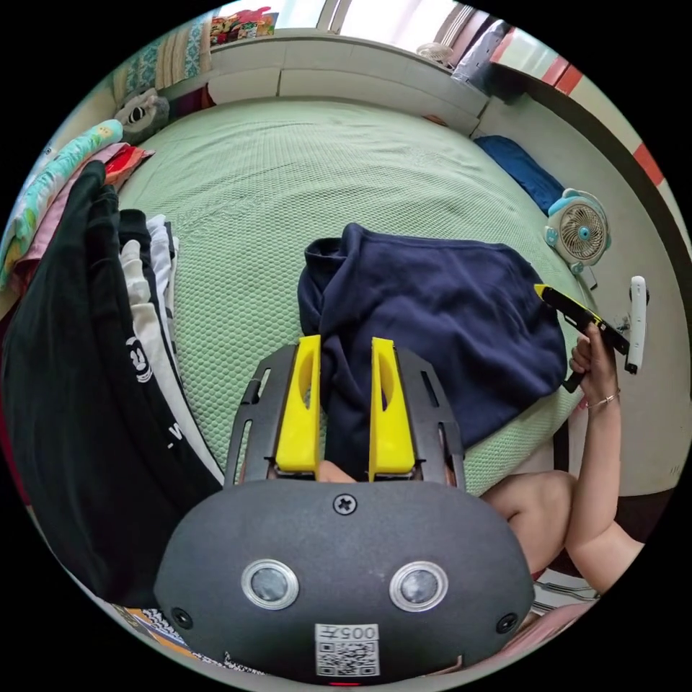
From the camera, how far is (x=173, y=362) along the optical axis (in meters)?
0.156

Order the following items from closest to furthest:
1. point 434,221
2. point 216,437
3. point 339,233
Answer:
point 216,437
point 339,233
point 434,221

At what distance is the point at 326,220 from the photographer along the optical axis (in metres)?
0.286

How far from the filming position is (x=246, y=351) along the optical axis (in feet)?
0.719

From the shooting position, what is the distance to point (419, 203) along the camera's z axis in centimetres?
34.5

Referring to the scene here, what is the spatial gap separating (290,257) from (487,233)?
1.552 ft

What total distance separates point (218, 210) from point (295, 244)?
0.547 ft

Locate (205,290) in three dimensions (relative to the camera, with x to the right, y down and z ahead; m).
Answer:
(-0.189, -0.082, 0.219)

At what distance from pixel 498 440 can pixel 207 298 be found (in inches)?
19.01

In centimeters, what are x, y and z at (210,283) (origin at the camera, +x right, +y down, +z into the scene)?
(-18.4, -9.1, 22.2)

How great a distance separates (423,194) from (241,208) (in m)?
0.380

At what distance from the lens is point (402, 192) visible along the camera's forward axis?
0.347 meters

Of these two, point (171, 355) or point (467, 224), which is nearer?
point (171, 355)

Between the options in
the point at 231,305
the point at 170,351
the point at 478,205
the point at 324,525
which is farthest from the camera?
the point at 478,205

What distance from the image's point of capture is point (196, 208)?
0.247m

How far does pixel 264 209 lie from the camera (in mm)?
266

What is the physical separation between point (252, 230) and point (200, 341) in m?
0.180

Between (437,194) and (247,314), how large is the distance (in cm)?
49.8

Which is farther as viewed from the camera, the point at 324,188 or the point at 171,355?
the point at 324,188

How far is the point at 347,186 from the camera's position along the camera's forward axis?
31.5 cm

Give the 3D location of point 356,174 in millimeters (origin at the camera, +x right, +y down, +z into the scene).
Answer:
(15, -385, 338)

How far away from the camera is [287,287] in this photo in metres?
0.246

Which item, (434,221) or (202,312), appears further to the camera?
(434,221)
